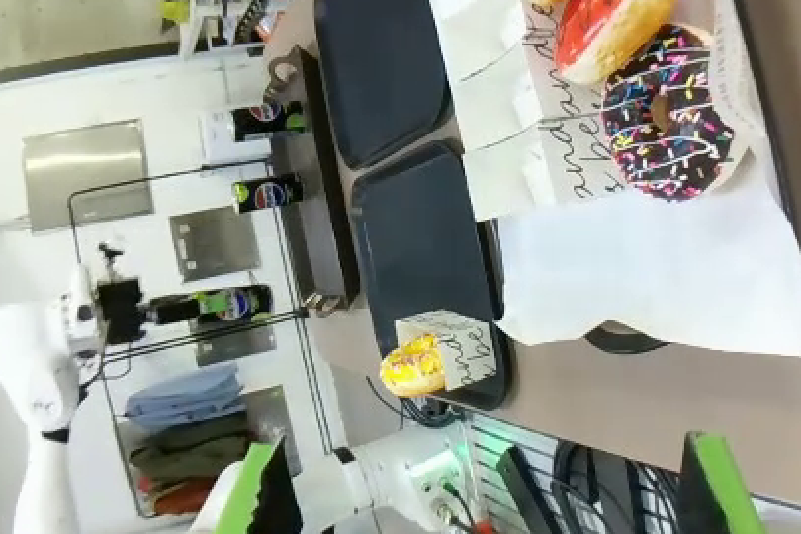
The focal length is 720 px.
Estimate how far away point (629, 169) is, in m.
0.377
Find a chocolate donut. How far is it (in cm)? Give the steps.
Pixel: (665, 129)
Edge pixels: (645, 48), (688, 199)
Size in pixels = √((688 − 645)² + (199 − 48)²) = 157 px
Real size ≈ 8.0 cm
Depth = focal length × real size ÷ size in pixels = 720 × 8.0 ÷ 157 = 36.7 cm
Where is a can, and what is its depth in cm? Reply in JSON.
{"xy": [281, 190], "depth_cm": 111.5}
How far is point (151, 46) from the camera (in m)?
3.583
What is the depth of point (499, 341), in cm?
64.2
